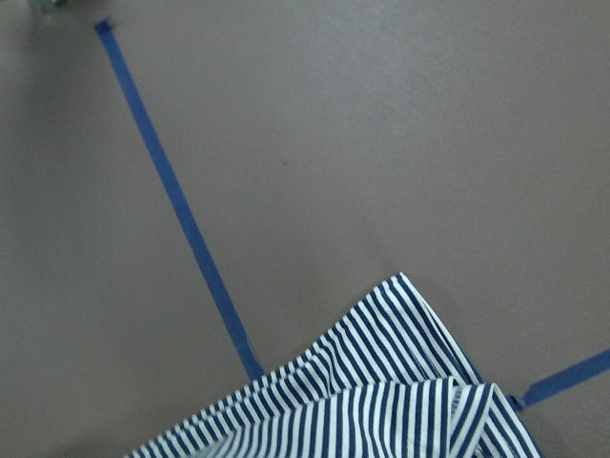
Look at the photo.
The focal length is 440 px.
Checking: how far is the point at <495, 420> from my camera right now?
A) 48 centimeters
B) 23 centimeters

B

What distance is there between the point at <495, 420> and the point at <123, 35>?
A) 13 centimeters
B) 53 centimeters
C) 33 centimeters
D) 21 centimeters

C

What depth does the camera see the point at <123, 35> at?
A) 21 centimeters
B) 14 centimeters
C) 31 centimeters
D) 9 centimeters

C

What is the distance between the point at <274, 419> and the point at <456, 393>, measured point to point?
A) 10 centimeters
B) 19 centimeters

A

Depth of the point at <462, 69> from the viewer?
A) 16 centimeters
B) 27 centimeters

B

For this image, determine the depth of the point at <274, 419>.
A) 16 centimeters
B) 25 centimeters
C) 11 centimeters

B

